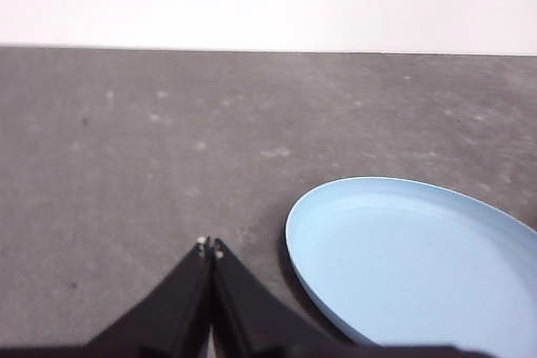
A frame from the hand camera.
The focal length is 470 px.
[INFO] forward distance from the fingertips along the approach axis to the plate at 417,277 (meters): 0.170
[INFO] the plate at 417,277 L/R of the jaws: right
